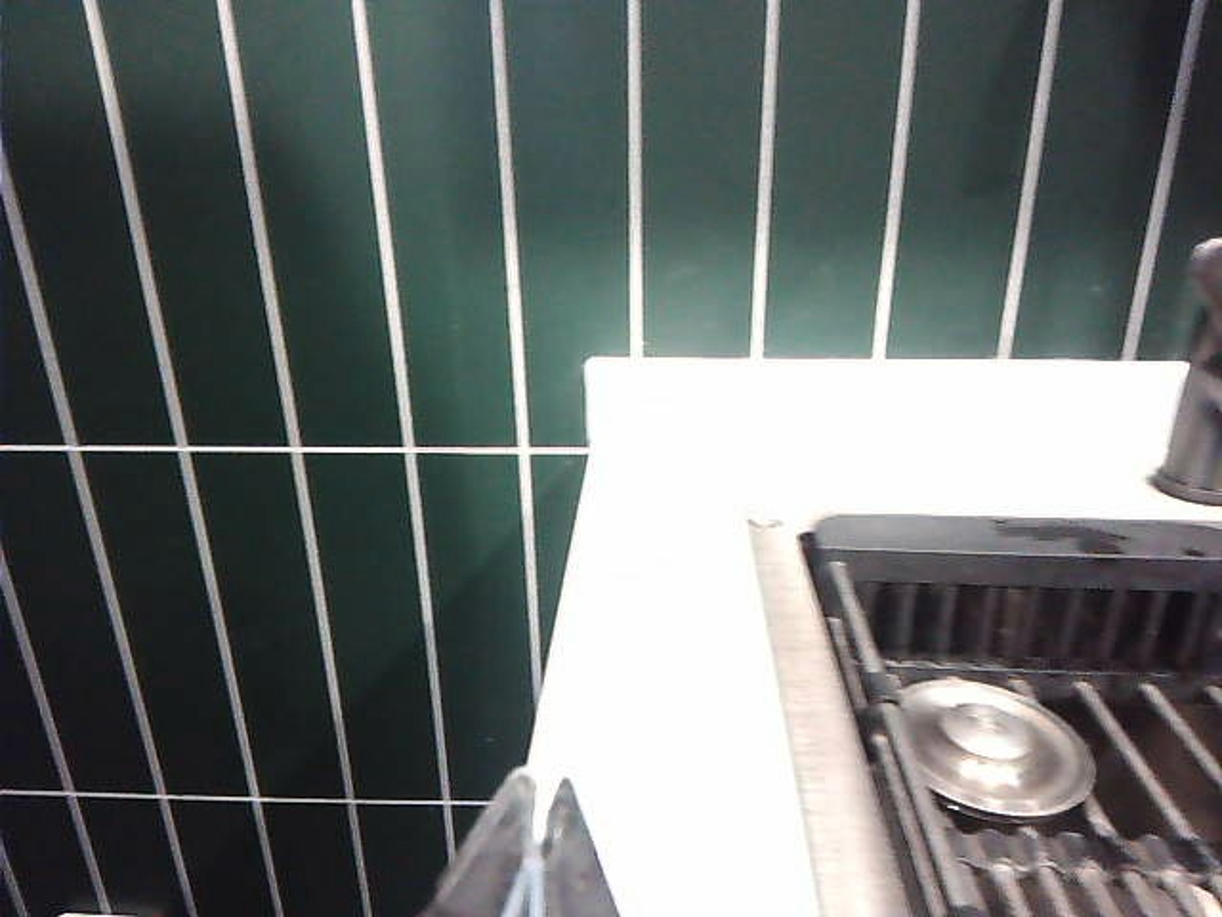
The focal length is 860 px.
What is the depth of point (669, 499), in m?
0.50
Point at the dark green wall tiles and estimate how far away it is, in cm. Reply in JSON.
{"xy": [289, 287], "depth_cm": 55.1}
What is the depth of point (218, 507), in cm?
60.8
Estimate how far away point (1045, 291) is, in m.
0.53
